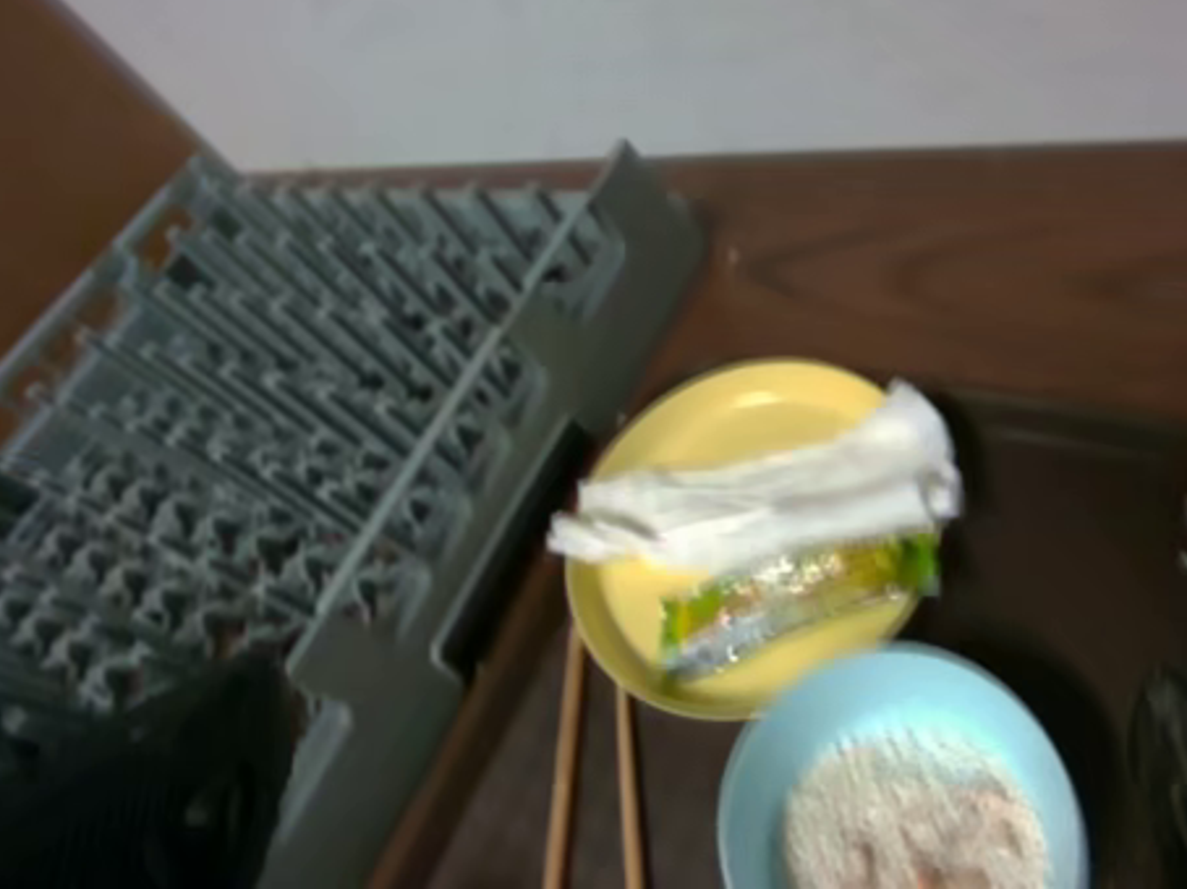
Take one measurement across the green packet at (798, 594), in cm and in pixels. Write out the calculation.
Real span ≈ 13.1 cm
Edge pixels: (663, 642), (937, 546)
Span in pixels = √((937 - 663)² + (642 - 546)²) = 290 px
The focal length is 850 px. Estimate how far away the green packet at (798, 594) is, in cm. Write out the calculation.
Distance = focal length × real span / span in pixels = 850 × 13.1 / 290 = 38.4 cm
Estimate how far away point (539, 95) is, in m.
0.63
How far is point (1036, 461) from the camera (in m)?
0.38
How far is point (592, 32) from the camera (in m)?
0.56
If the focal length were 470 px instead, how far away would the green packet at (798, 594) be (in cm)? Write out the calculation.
Distance = focal length × real span / span in pixels = 470 × 13.1 / 290 = 21.2 cm
